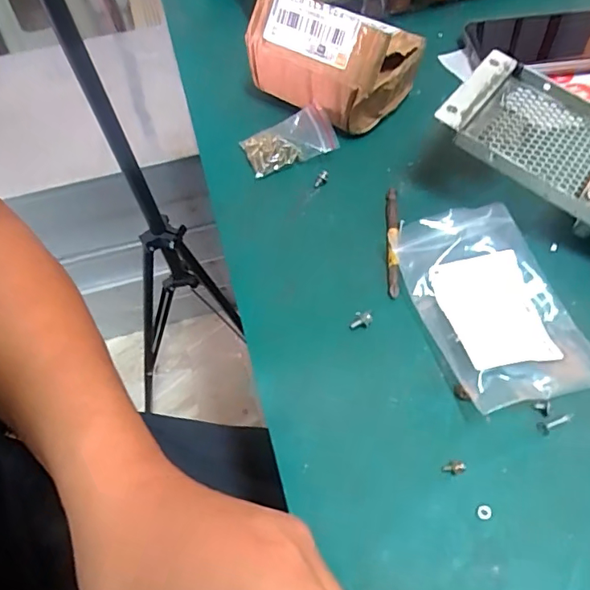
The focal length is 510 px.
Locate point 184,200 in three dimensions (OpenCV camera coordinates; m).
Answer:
(-0.214, -0.183, 0.978)

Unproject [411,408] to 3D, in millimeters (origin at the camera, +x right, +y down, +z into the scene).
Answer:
(59, 58, 261)

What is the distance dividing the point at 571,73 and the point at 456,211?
208 mm

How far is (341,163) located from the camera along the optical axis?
368 mm

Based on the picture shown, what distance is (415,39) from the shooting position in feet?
1.216

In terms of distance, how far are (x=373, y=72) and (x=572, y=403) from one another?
0.242m

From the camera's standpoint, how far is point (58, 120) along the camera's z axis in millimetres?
1105

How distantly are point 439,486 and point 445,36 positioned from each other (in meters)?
0.401

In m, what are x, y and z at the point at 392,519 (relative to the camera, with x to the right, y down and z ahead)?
(0.044, 0.101, 0.233)

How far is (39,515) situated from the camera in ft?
1.291

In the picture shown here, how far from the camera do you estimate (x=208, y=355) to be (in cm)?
120.8

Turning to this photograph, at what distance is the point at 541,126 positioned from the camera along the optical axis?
1.058ft

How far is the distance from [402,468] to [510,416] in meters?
0.061

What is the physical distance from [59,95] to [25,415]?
1.045 meters

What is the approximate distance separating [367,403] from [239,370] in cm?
94.2

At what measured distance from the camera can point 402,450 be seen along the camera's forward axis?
0.250m

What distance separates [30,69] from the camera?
3.523 feet

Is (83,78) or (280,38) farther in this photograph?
(83,78)

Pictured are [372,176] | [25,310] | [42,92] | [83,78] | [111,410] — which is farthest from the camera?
[42,92]

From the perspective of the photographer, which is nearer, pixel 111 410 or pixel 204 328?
pixel 111 410

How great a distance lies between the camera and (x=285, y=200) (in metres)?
0.355

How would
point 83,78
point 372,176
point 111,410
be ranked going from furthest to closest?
point 83,78, point 372,176, point 111,410

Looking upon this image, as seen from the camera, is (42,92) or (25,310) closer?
(25,310)
